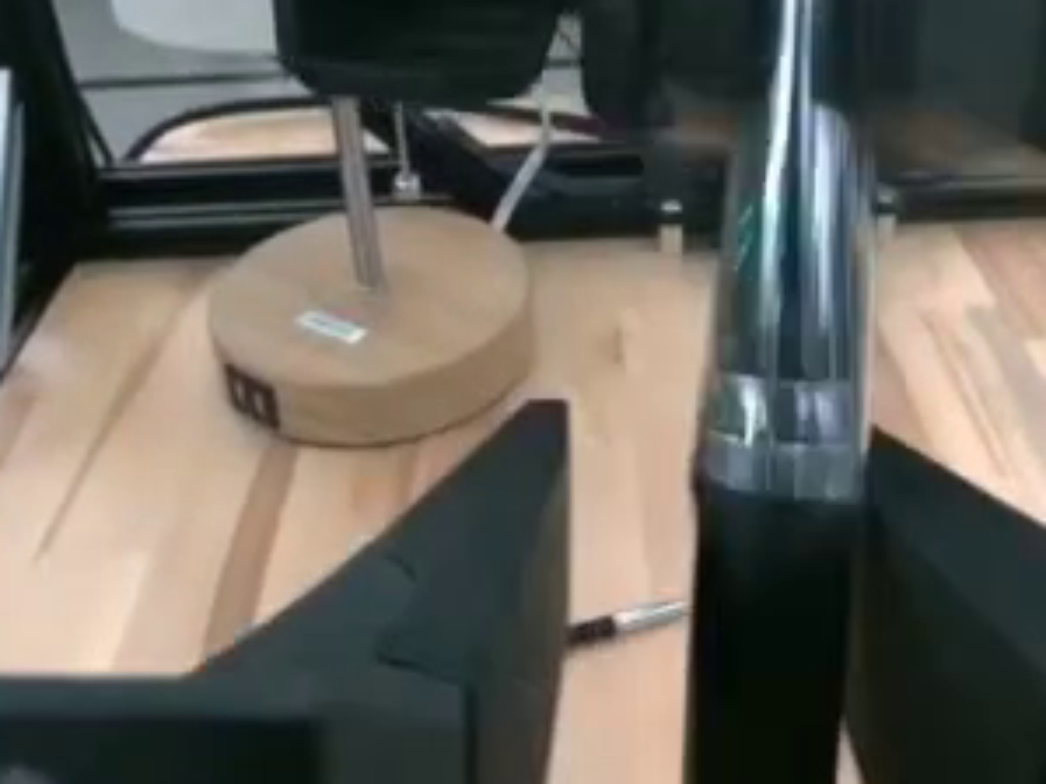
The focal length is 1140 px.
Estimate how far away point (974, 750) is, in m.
0.068
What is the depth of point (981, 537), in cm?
7.5
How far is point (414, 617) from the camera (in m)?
0.064
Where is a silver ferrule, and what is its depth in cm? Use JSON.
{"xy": [785, 390], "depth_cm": 8.2}
